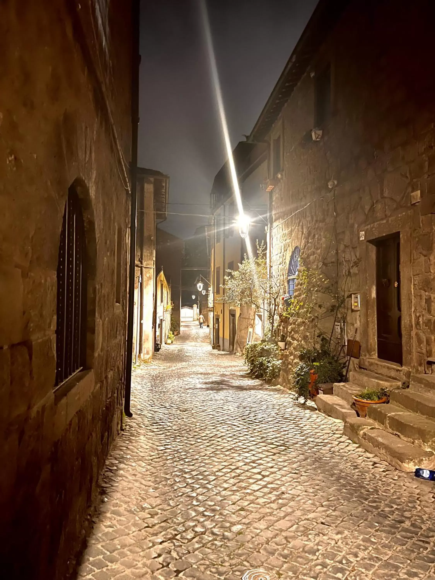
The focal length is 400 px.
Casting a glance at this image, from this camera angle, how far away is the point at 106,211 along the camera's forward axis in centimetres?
391

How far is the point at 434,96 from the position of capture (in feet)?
17.1

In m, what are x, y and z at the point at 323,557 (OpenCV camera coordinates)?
(0.72, 1.80, 2.70)

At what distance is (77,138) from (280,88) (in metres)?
9.66

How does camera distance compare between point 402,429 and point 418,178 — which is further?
point 418,178

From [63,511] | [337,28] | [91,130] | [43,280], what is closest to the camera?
[43,280]

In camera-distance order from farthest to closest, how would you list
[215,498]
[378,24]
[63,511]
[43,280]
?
[378,24] → [215,498] → [63,511] → [43,280]

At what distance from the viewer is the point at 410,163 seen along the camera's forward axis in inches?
225

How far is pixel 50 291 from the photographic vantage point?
2.02 meters

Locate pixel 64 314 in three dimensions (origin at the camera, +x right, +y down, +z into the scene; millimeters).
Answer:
(-1029, 164, 2682)

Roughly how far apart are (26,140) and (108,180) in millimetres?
2530

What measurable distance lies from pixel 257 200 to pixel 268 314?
7.07 meters

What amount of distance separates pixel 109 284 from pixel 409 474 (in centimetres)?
369

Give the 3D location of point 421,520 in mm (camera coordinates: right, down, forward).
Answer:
(1609, 1813, 3150)

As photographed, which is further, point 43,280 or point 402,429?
point 402,429

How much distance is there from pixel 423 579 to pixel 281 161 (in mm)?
10672

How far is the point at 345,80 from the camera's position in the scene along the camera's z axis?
7.73 metres

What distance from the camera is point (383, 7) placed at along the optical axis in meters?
6.38

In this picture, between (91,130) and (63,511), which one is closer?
(63,511)

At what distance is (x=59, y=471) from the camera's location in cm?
224

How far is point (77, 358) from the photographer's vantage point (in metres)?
3.21

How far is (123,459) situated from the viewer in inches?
181

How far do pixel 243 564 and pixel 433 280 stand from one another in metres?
4.16
